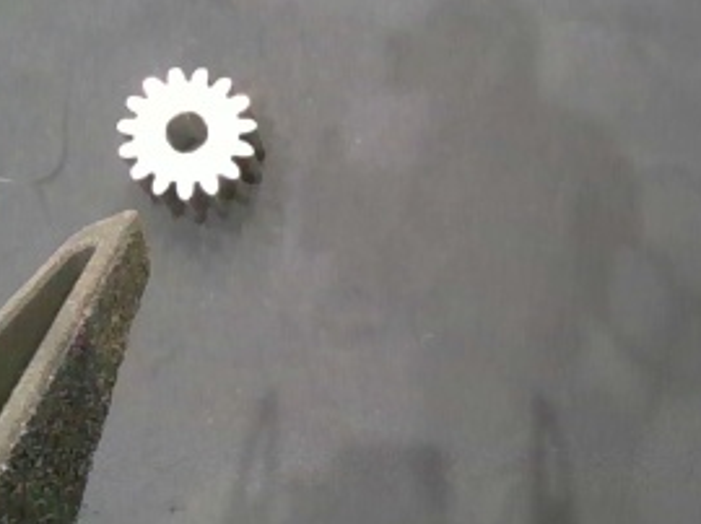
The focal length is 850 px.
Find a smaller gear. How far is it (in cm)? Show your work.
Position in the image: (193, 136)
Edge pixels: (143, 91), (237, 185)
Size in the image = √((237 - 143)² + (185 - 91)²) = 133 px
True size ≈ 5.0 cm
Depth = focal length × true size / size in the image = 850 × 5.0 / 133 = 32.0 cm
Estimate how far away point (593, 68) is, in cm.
34.9
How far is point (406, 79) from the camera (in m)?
0.345
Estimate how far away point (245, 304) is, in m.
0.326
